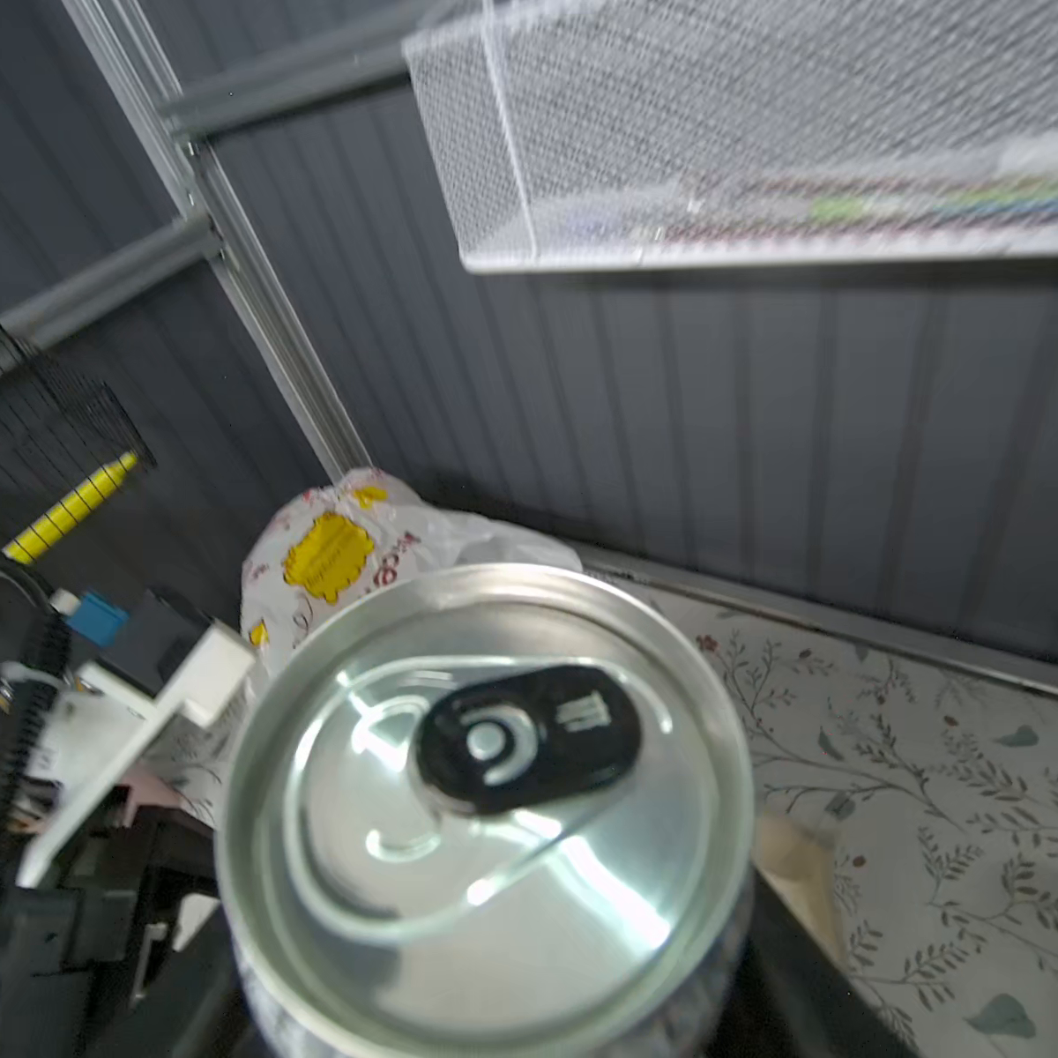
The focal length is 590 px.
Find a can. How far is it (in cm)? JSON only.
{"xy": [488, 824], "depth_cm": 7.1}
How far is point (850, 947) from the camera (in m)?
0.07
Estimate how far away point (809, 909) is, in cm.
7.2
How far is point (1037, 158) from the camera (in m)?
0.21
